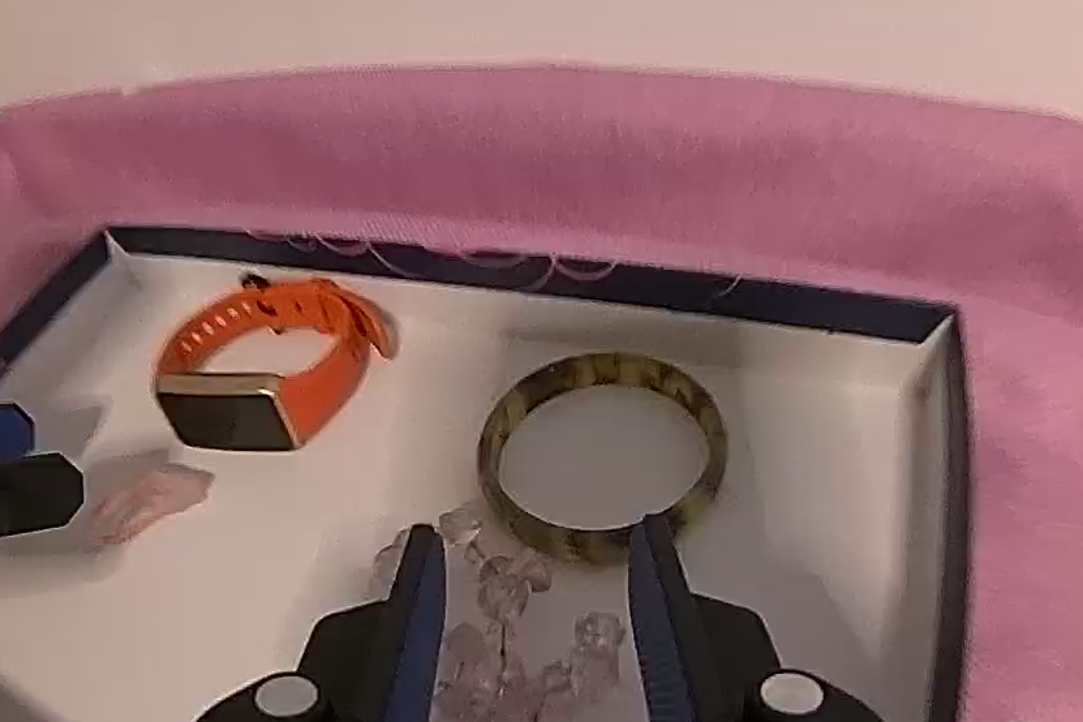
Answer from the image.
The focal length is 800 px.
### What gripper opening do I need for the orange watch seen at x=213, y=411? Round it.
About 7 centimeters.

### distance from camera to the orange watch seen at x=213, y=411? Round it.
About 21 centimeters.

